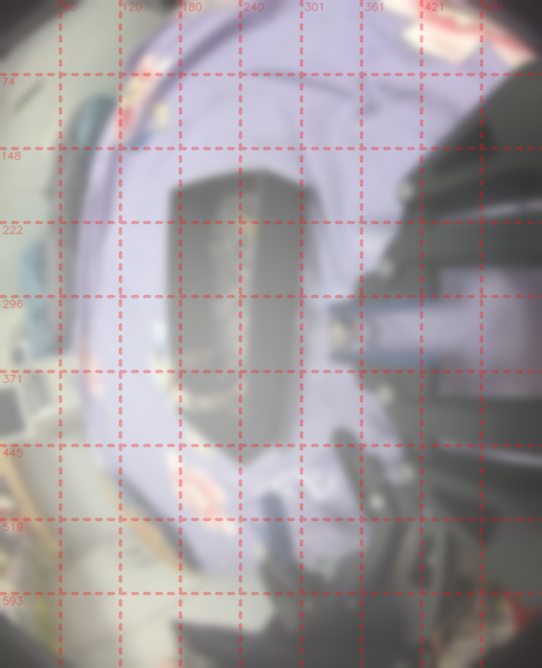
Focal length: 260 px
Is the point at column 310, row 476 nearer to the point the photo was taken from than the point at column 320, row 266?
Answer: no
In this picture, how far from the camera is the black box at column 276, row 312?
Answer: around 14.6cm
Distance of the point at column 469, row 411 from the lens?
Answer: around 4.5cm
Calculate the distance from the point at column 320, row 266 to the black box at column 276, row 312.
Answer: around 3.7cm
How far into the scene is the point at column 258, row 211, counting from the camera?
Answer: around 11.2cm
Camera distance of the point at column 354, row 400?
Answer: around 15.3cm
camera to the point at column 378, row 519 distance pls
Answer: around 8.2cm
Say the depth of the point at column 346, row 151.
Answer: around 10.9cm
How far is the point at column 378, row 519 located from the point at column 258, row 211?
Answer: around 15.0cm
